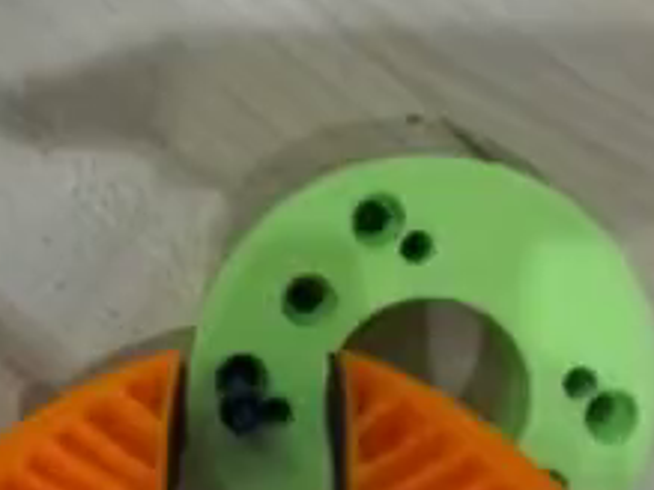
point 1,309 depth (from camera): 0.21 m
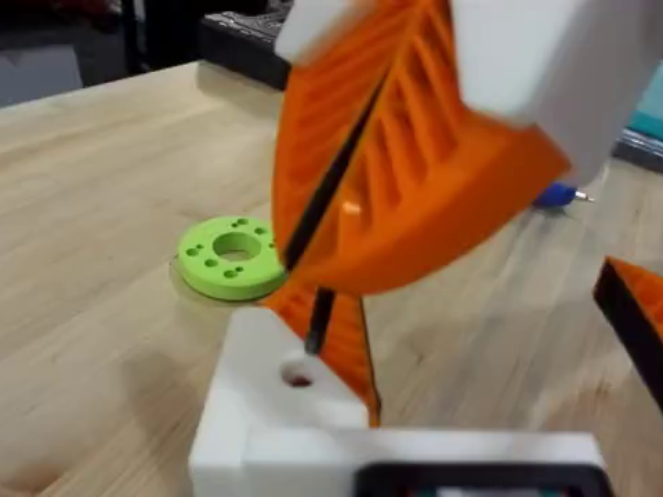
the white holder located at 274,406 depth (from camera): 0.12 m
